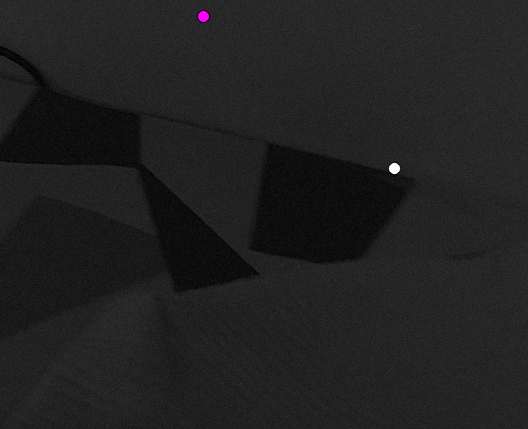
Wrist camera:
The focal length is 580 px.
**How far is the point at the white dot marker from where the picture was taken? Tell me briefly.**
44.0 cm, roughly.

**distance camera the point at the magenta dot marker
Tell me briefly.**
Approximately 39.3 cm.

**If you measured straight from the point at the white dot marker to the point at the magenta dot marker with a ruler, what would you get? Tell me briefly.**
Straight line: 18.4 cm.

